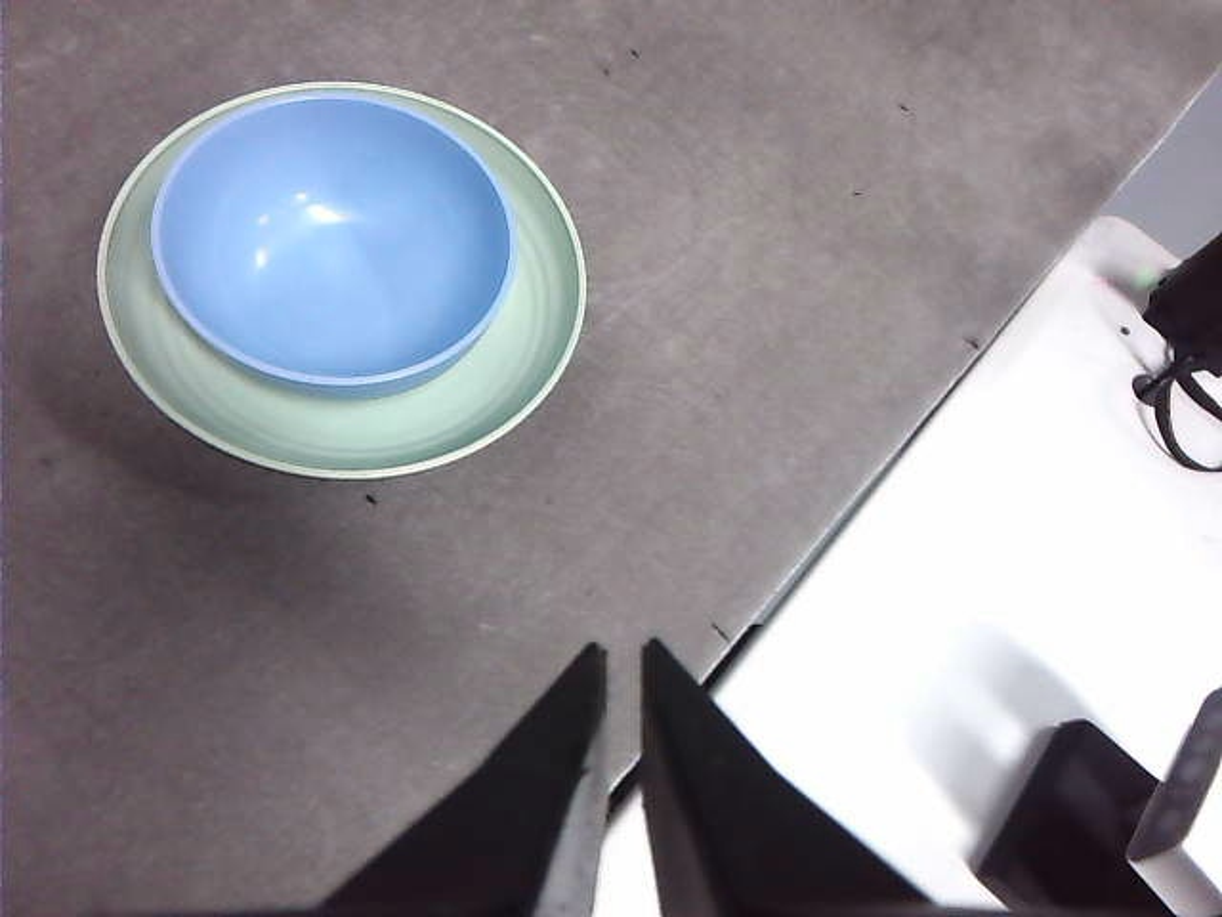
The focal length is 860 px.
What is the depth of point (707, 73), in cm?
50.1
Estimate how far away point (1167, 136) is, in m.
0.572
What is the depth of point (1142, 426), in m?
0.472
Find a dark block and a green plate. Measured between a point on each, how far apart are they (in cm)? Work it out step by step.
Dark block: pixel (1070, 831), depth ≈ 37.3 cm
Green plate: pixel (518, 365), depth ≈ 38.8 cm
Offset in the image plane ≈ 31.3 cm
Depth offset = 38.8 - 37.3 = 1.5 cm
Total distance = √(offset in the image plane² + depth offset²) = √(31.3² + 1.5²) = 31.3 cm
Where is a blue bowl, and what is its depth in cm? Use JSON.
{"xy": [329, 237], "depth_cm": 40.9}
